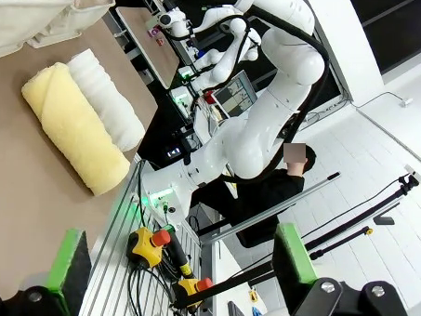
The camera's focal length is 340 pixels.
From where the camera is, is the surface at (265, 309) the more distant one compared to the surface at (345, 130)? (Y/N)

N

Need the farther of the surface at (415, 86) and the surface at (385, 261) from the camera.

The surface at (415, 86)

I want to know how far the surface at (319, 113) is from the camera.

478 cm

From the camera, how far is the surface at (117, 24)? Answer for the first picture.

204 cm

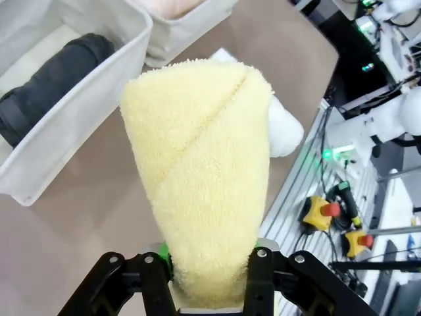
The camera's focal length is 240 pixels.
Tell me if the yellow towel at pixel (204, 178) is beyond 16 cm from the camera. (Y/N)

N

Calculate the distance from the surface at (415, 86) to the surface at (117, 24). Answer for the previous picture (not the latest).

407 cm

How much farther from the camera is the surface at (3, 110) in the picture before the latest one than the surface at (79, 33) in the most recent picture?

6 cm

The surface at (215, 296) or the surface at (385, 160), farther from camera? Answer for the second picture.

The surface at (385, 160)

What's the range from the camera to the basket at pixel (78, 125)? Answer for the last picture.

26 cm

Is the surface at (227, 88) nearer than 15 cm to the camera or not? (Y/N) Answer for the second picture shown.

Y

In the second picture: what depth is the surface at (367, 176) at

82 cm

